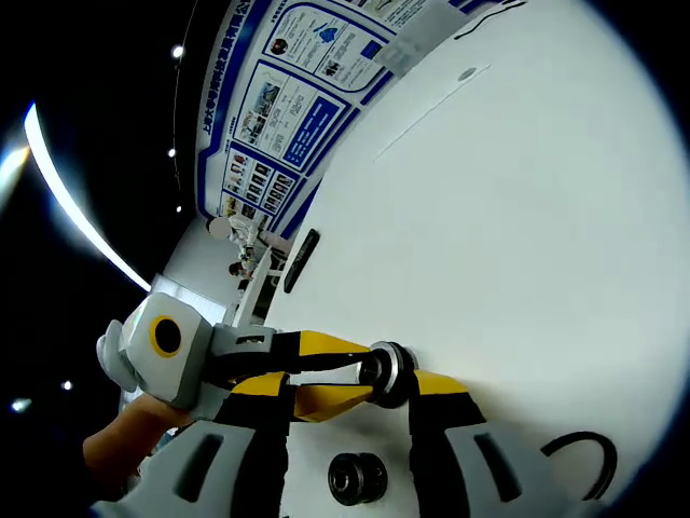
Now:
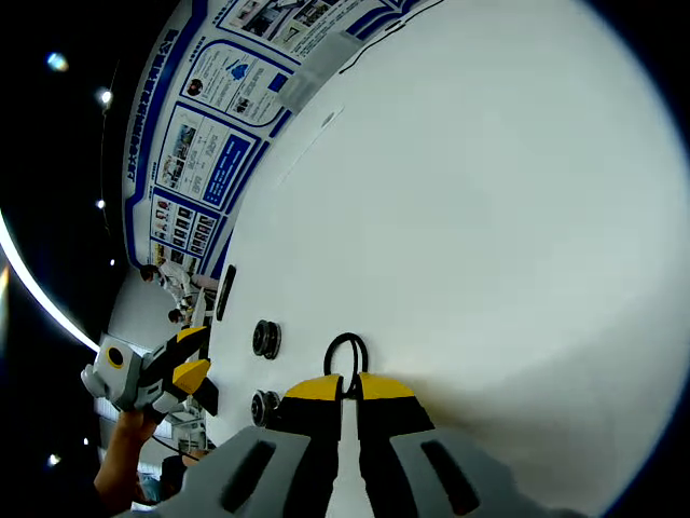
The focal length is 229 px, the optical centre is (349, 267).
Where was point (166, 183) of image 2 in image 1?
[245, 139]
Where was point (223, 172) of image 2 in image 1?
[308, 133]
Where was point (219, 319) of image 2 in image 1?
[288, 291]
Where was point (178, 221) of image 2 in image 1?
[254, 177]
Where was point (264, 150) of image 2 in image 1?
[354, 116]
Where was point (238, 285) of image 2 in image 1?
[319, 253]
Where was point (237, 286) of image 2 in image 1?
[317, 254]
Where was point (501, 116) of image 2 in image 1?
out of view
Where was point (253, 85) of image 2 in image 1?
[344, 50]
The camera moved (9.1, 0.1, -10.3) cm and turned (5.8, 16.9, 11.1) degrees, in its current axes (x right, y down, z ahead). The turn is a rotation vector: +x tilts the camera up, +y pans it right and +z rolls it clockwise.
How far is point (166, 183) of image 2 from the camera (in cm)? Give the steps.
In image 1: (245, 139)
Lens distortion: too large to triangulate
Depth by eye ≈ 198.0 cm
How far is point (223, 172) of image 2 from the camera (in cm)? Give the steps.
In image 1: (308, 133)
Lens distortion: too large to triangulate
Depth by eye ≈ 211.2 cm
